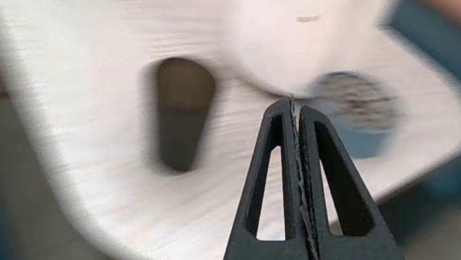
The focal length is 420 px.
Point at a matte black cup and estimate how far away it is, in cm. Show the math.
Position in the image: (186, 82)
Endpoints: (185, 59), (185, 171)
Size in pixels = 171 - 59 = 112 px
Physical size: about 12.4 cm
Distance from the camera = focal length * physical size / size in pixels = 420 * 12.4 / 112 = 46.5 cm
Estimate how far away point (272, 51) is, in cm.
56.6
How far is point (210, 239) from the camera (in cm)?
43.2
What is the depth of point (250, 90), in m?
0.620
